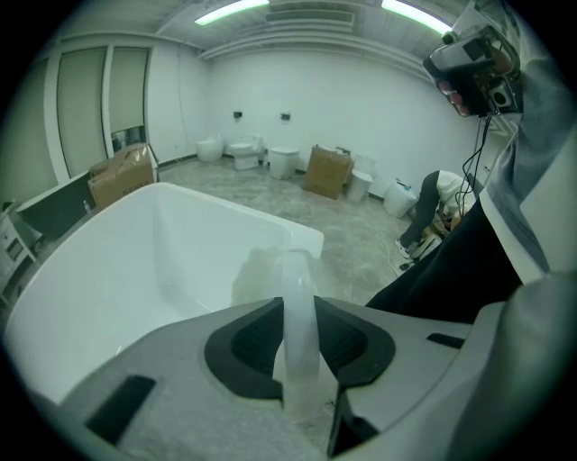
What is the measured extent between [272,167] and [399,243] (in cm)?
214.4

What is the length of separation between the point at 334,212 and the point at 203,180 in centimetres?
199.1

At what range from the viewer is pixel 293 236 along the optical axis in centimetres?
34.3

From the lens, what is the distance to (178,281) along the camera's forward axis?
0.53 meters

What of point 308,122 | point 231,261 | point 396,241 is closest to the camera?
point 231,261

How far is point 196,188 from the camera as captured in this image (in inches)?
61.98

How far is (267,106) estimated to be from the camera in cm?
208.9

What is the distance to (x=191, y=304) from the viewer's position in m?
0.50

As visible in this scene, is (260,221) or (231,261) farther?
(231,261)

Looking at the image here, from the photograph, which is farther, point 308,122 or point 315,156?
point 308,122

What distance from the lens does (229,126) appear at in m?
2.48

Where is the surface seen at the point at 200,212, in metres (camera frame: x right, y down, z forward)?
(-0.306, -0.063, 0.399)

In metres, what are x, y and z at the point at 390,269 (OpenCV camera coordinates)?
(0.906, 0.360, 1.088)

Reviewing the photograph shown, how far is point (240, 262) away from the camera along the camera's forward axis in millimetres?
416

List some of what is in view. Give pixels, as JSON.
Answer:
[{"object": "handle", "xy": [298, 333]}, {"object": "bathtub", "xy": [135, 269]}]

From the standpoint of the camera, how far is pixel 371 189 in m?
2.46

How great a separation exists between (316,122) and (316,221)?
1.96m

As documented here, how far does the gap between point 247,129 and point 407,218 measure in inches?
145.53
